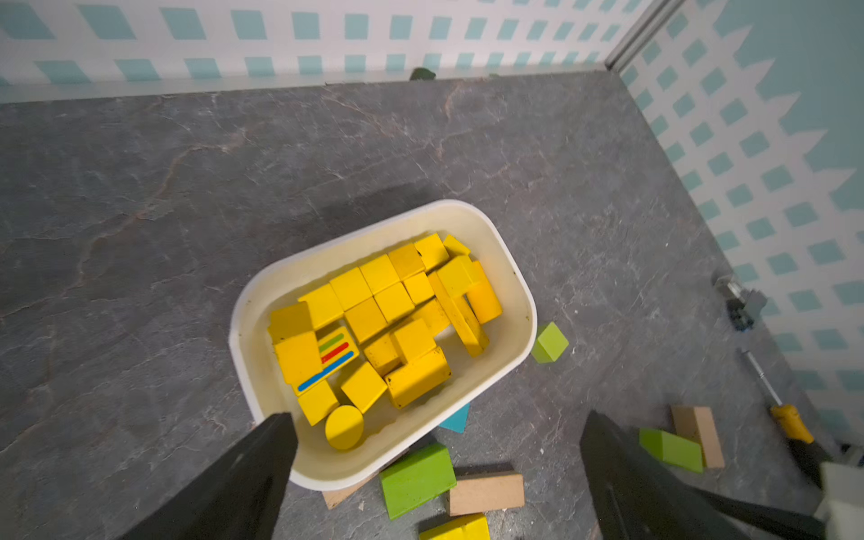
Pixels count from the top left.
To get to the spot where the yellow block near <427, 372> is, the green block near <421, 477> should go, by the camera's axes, 0.2 inches right, 2.9 inches up and 1.0 inches forward.
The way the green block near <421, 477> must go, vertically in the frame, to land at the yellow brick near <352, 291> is up.
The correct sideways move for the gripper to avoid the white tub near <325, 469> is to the right.
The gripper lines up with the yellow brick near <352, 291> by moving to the left.
